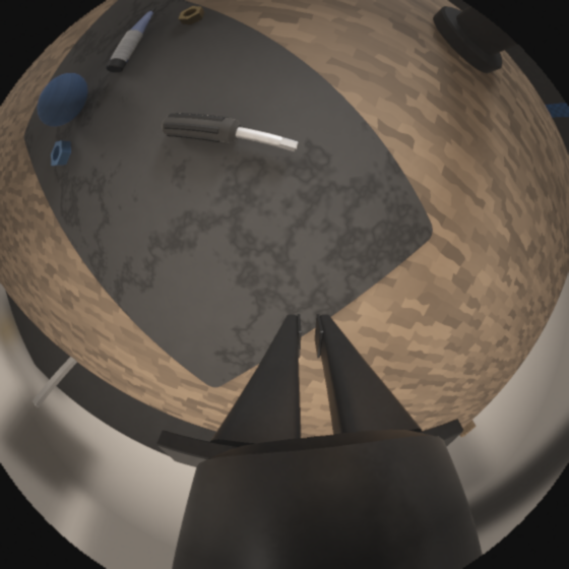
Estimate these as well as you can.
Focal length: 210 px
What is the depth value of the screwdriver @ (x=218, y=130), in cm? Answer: 9.7 cm
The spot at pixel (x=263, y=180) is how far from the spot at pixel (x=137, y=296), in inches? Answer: 5.9 in
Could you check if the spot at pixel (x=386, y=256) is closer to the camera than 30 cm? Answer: yes
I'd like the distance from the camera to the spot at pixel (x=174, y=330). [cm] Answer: 17.3 cm
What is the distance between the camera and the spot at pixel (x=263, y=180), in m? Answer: 0.125 m
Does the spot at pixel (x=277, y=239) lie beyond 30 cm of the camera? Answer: no
